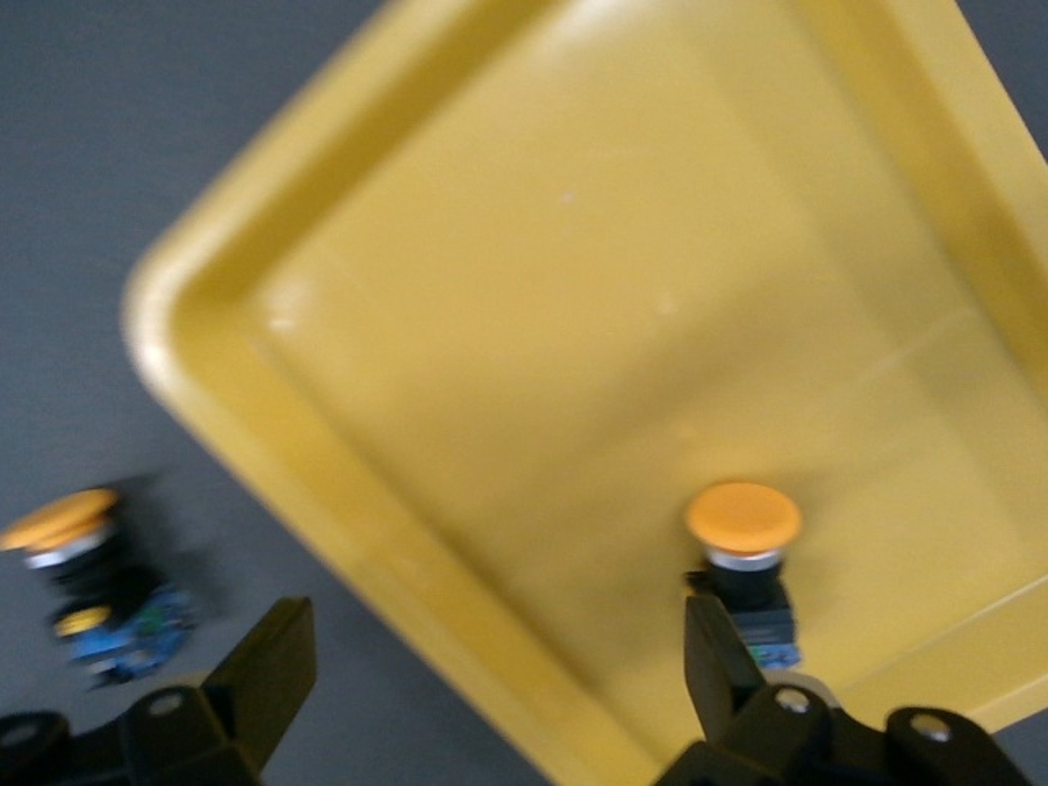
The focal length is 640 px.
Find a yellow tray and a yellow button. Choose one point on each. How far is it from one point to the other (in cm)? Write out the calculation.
Yellow tray: at (562, 266), depth: about 22.6 cm
Yellow button: at (737, 516), depth: about 23.0 cm
Gap in the image plane: about 11.0 cm
Depth gap = 23.0 - 22.6 = 0.4 cm
Distance = sqrt(gap in the image plane^2 + depth gap^2) = sqrt(11.0^2 + 0.4^2) = 11.0 cm
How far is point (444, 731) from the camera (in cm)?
30.4
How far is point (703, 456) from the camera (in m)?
0.246
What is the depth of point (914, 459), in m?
0.240
